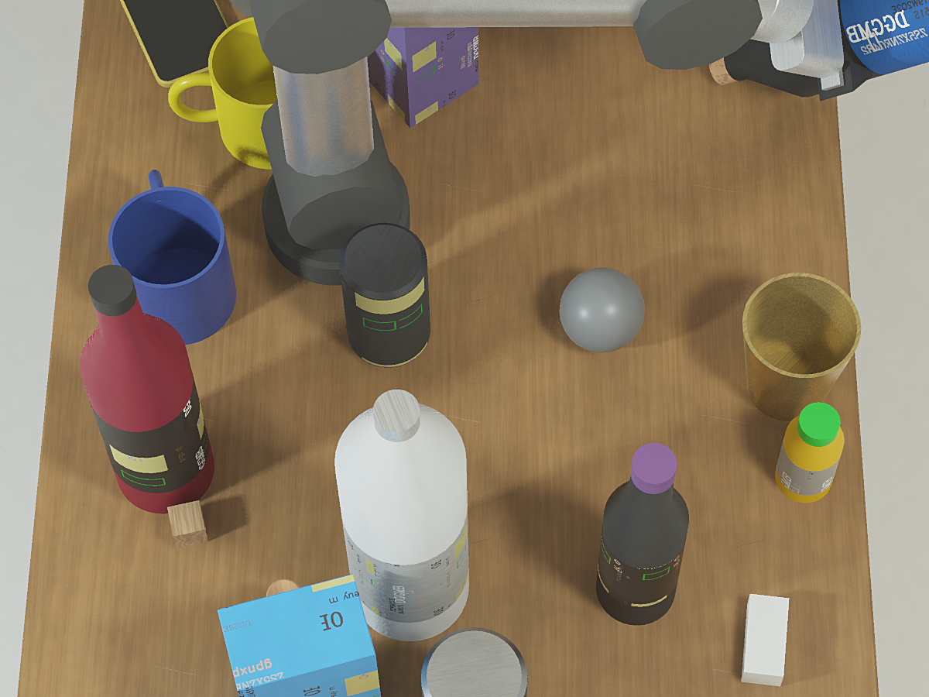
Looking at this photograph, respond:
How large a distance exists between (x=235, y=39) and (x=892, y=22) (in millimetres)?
522

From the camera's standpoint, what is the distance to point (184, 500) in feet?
6.041

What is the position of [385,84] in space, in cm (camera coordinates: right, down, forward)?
(-6.5, -21.7, 199.4)

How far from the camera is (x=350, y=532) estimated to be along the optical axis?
1.664 metres

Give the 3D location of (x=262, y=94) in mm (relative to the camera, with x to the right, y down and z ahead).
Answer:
(-169, -212, 2017)

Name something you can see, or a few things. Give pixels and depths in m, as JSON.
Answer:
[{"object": "mug", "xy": [174, 253], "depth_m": 1.949}, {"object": "ball", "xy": [601, 310], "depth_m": 1.856}]

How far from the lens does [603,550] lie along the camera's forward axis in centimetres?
173.0

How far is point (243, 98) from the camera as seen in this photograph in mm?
2015

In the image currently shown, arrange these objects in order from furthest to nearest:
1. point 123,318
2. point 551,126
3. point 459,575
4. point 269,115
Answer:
point 551,126
point 269,115
point 459,575
point 123,318

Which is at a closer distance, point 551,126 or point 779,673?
point 779,673

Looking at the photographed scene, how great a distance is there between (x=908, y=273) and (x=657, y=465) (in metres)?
1.133

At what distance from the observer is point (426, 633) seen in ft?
5.885

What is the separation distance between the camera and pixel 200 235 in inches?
75.77

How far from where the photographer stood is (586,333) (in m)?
1.865

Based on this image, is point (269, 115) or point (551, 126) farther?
point (551, 126)

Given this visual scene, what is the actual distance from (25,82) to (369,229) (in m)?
1.091

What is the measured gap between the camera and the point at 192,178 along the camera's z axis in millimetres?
1985

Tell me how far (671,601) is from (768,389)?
0.176 metres
